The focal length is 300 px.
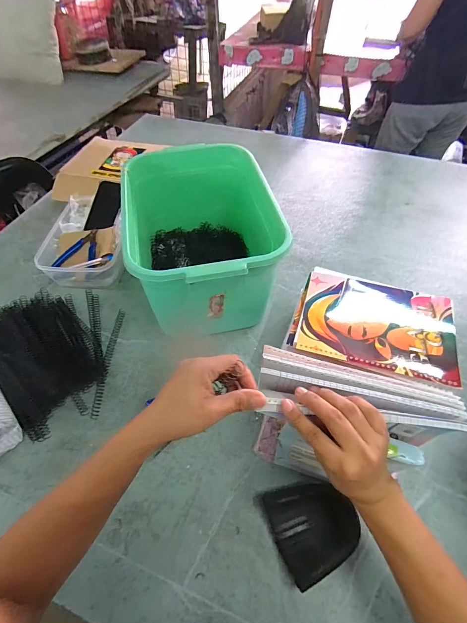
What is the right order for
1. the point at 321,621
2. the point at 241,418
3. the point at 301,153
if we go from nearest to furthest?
the point at 321,621 < the point at 241,418 < the point at 301,153

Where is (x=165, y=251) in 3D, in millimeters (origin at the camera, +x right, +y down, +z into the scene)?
(-149, -129, 668)

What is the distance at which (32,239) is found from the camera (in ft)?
2.43

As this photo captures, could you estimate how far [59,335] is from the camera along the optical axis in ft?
1.72

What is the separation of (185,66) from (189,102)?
19.1cm

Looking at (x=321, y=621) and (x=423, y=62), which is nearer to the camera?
(x=321, y=621)

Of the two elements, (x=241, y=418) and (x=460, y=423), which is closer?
(x=460, y=423)

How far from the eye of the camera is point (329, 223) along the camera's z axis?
76.4 centimetres

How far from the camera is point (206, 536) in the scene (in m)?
0.37

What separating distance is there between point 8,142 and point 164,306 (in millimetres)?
1700

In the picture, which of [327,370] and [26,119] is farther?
[26,119]

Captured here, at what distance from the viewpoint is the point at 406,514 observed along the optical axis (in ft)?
0.93

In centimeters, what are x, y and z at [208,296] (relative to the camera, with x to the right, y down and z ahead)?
(-3.9, -2.1, 46.4)

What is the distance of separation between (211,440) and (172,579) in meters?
0.17

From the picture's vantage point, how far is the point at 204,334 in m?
0.54

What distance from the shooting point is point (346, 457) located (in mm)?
264

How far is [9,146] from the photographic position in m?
1.54

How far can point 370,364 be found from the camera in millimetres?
382

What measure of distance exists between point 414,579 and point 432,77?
181.2 centimetres

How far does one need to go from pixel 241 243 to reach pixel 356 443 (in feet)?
1.69

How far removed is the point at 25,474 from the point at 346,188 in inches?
37.01

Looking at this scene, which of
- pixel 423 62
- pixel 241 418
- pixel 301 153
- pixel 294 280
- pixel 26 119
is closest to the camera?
pixel 241 418

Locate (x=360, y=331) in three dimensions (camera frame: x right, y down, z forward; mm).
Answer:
(169, 28, 413)
